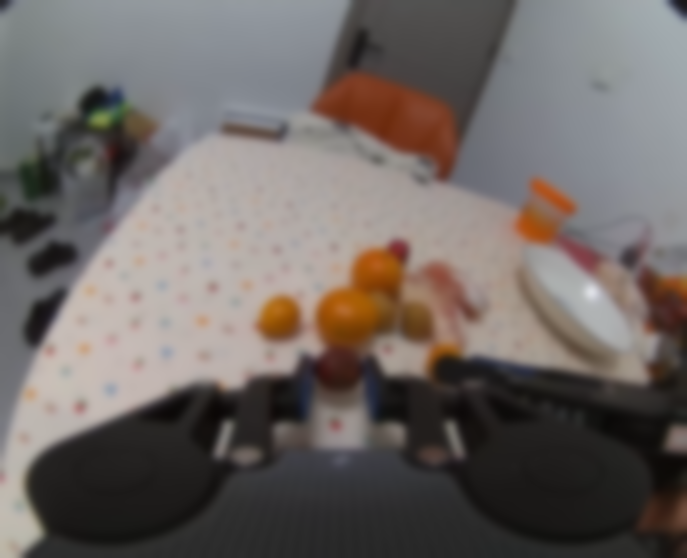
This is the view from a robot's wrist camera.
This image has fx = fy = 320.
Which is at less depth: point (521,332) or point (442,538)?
Point (442,538).
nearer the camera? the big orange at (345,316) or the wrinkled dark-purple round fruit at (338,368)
The wrinkled dark-purple round fruit, by the look of it.
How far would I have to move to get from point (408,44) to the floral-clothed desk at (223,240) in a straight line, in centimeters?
The distance is about 167.8 centimeters.
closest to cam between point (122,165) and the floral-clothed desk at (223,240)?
The floral-clothed desk at (223,240) is closest.
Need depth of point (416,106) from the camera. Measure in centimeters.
It's about 89.1 centimeters away.
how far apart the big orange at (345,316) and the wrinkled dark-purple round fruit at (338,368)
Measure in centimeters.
Roughly 5.1 centimeters in a straight line.
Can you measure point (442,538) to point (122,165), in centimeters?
187.4 centimeters or so.
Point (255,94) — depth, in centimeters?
I'd estimate 139.8 centimeters.
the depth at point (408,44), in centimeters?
Around 129.8 centimeters.
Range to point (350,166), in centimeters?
The camera is 49.9 centimeters from point (350,166).
